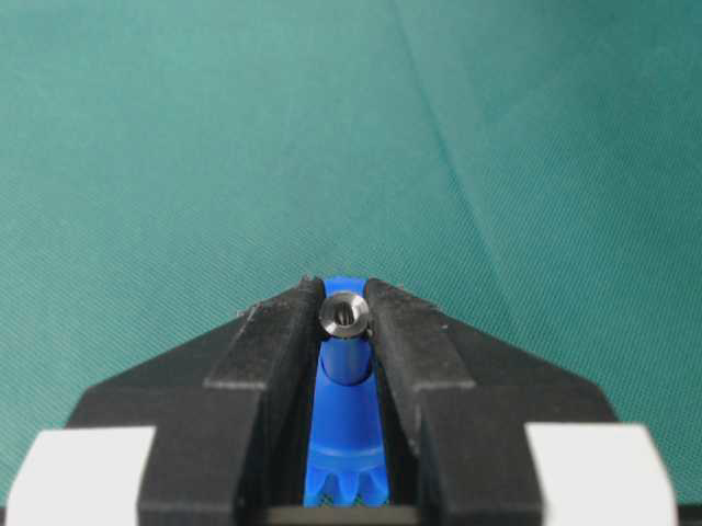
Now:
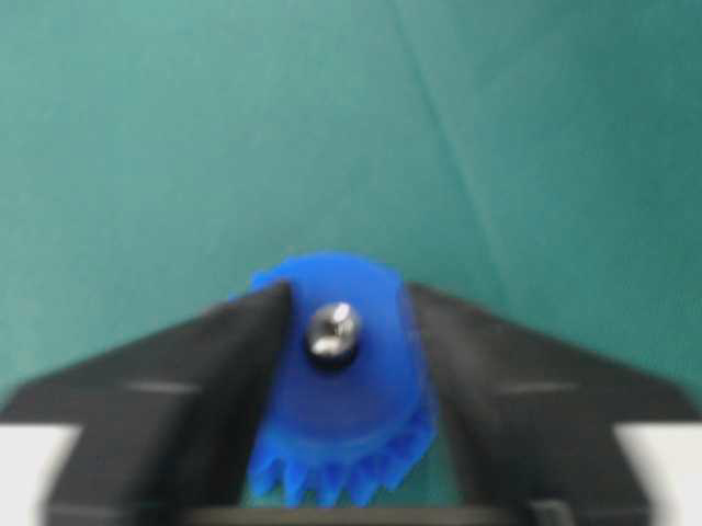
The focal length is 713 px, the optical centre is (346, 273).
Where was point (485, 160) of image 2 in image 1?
[491, 191]
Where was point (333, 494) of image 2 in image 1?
[354, 495]
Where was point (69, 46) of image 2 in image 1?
[107, 83]
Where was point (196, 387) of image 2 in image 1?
on the gripper
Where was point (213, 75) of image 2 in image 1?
[239, 110]
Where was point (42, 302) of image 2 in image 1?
[82, 319]
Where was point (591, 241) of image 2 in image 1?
[590, 267]
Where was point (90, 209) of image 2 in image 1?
[126, 234]
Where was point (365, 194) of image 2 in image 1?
[380, 222]
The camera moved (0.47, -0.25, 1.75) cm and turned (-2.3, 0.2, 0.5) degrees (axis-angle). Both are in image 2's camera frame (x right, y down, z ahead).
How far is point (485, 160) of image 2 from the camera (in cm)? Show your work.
Match in image 1: (491, 191)
Lens distortion: small
With the camera's turn undone = (491, 191) rotated by (2.3, -0.2, -0.5) degrees = (488, 161)
Parallax in x = 488 - 485 = 3 px, too small to triangulate
Depth ≈ 24.8 cm
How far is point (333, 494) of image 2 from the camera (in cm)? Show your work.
Match in image 1: (354, 495)
Lens distortion: small
With the camera's turn undone = (354, 495) rotated by (2.3, -0.2, -0.5) degrees = (353, 464)
Parallax in y = 464 - 494 = -30 px
Pixels from centre = 464 - 273 = 191 px
Depth = (focal length · move down - pixels from centre · move ahead) / parallax = (713 · (-0.25) - 191 · 1.75) / (-30) = (-178.25 - 334.25) / (-30) = -512.5 / (-30) = 17.1 cm
